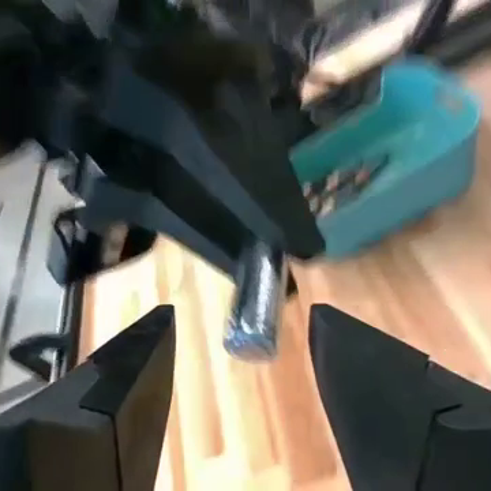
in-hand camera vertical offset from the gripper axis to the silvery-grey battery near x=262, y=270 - up 0.8 cm
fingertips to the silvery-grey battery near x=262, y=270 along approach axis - 1.6 cm
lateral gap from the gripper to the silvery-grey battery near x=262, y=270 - right 0.5 cm
